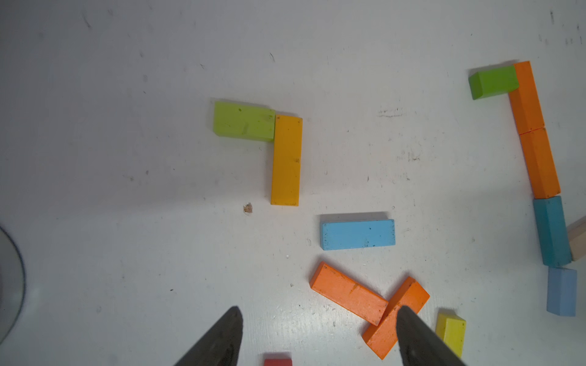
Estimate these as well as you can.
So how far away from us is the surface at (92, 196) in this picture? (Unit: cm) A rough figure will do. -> The surface at (92, 196) is at a depth of 20 centimetres.
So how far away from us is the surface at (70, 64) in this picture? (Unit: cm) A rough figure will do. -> The surface at (70, 64) is at a depth of 20 centimetres.
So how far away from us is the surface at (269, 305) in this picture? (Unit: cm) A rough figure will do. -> The surface at (269, 305) is at a depth of 22 centimetres.
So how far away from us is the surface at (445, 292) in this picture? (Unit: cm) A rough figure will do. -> The surface at (445, 292) is at a depth of 26 centimetres.
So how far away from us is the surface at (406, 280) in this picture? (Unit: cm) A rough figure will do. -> The surface at (406, 280) is at a depth of 25 centimetres.
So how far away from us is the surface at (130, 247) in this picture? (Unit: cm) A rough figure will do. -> The surface at (130, 247) is at a depth of 20 centimetres.
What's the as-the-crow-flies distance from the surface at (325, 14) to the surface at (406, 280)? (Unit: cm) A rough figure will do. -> A straight line from the surface at (325, 14) to the surface at (406, 280) would be 32 centimetres long.
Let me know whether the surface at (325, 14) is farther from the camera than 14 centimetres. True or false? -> true
